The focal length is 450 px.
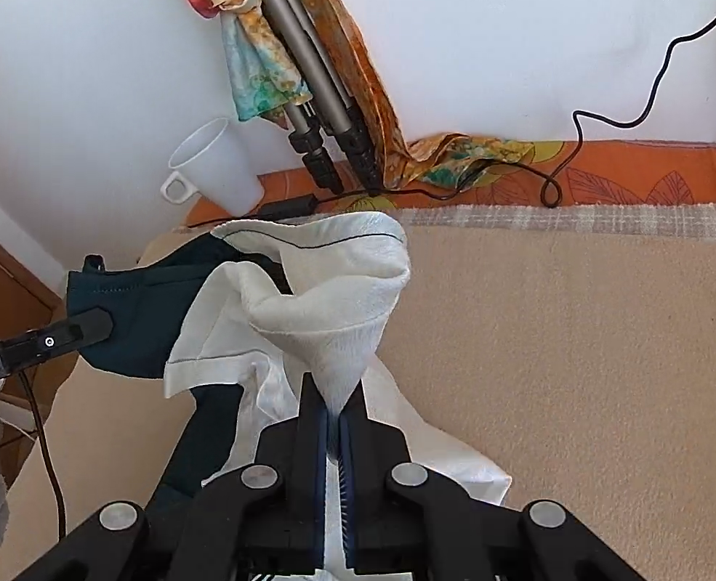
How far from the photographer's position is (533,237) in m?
0.29

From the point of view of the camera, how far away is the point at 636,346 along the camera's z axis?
0.22 metres

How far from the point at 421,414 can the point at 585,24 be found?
0.954 ft

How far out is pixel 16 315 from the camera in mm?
1257

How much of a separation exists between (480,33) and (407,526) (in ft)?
1.11

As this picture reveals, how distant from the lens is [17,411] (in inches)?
26.32

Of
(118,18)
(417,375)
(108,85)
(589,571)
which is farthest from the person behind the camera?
(108,85)

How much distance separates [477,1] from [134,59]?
39.6 centimetres

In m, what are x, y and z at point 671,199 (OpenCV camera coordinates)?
(0.232, -0.063, 0.266)

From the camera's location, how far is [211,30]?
368mm

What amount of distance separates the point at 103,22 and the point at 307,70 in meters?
0.30

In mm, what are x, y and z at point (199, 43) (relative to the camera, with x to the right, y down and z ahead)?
(-159, -254, 390)

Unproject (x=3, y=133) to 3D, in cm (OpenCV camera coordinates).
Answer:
(-78.0, -34.5, 71.7)

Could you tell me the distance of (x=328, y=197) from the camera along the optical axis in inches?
17.44

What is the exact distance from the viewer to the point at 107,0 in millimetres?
357

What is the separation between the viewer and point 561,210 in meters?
0.30

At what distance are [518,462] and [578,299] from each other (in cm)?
10.5

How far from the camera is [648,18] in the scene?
221mm

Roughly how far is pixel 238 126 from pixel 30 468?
1.571 feet

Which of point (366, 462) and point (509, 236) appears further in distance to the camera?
point (509, 236)

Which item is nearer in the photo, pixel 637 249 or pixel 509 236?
pixel 637 249

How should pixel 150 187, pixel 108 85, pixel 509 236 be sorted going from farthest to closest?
1. pixel 150 187
2. pixel 108 85
3. pixel 509 236

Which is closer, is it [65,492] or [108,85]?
[65,492]
